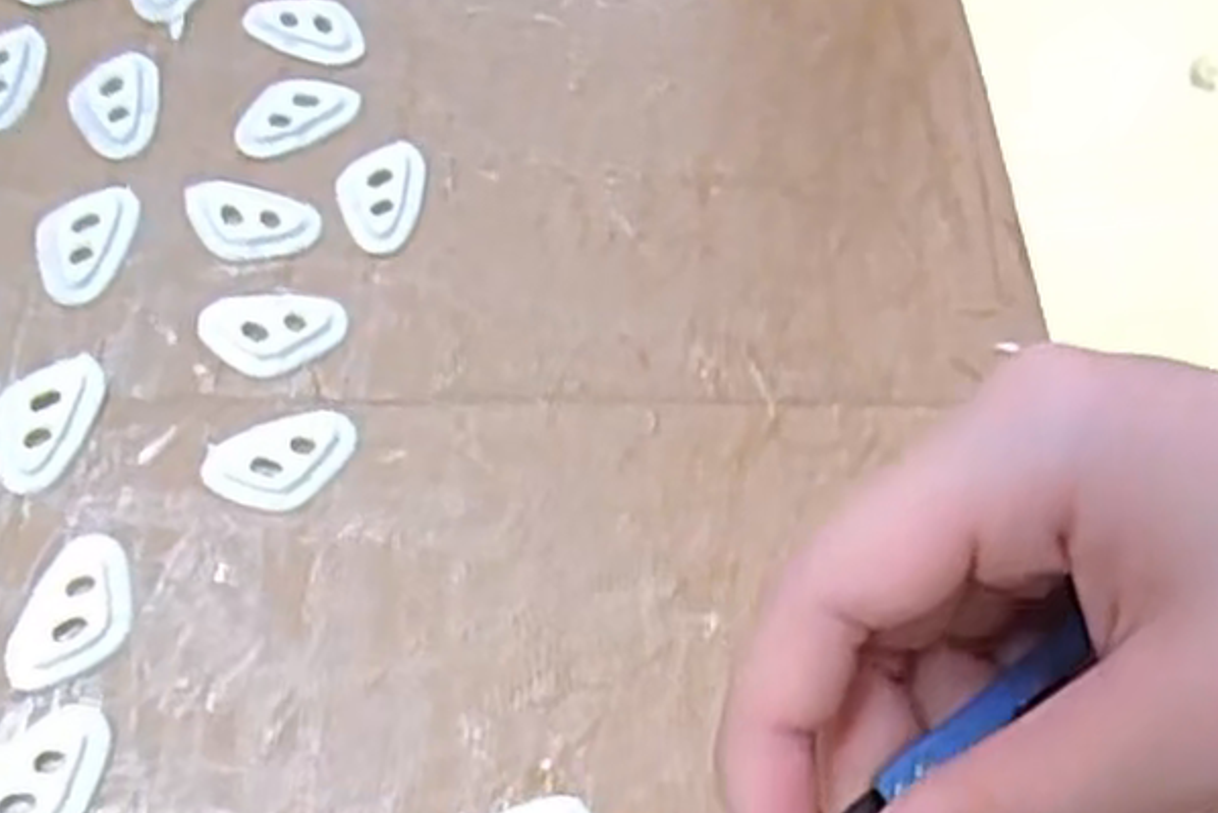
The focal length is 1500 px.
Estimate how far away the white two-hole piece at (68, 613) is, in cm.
24.1
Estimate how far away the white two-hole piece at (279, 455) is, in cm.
26.2
